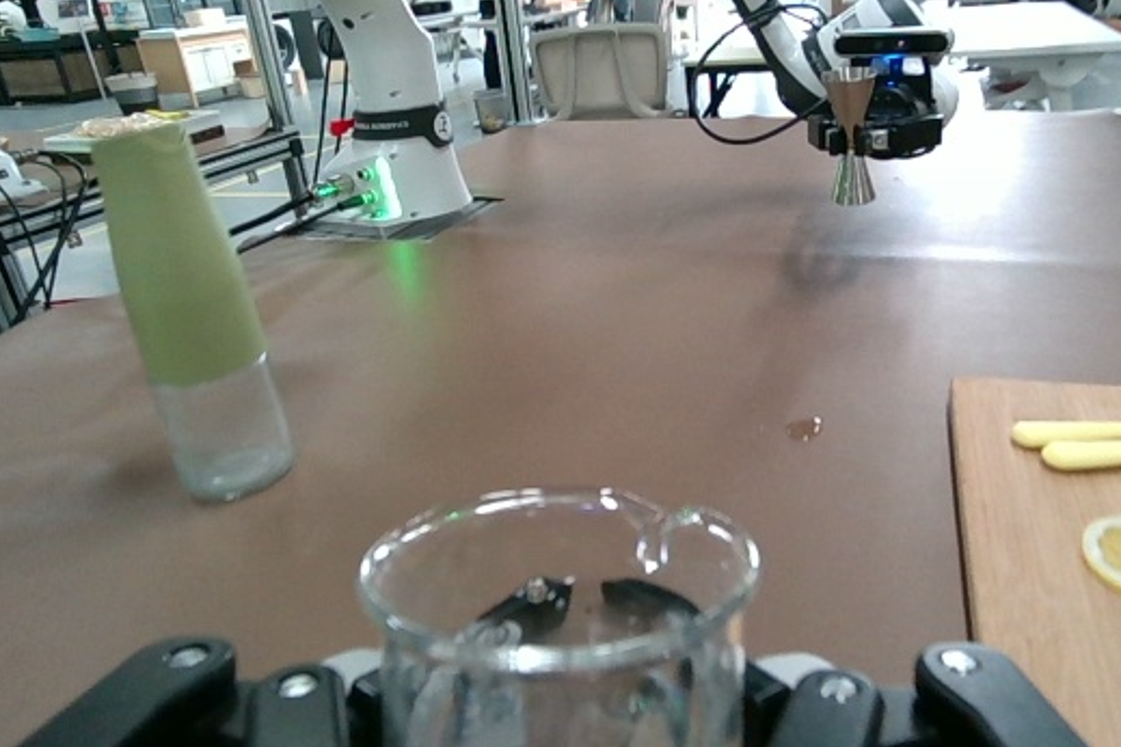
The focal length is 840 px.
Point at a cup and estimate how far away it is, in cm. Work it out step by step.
Position in the image: (564, 625)
Edges: (383, 653), (741, 653)
Size in the image = 741 - 383 = 358 px
Actual size: about 4.7 cm
Distance = focal length * actual size / size in the image = 840 * 4.7 / 358 = 11.0 cm
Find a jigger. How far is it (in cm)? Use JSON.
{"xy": [852, 83], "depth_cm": 76.0}
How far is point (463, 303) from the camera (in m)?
0.827
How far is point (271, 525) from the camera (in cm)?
50.6
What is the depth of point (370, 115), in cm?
104.1
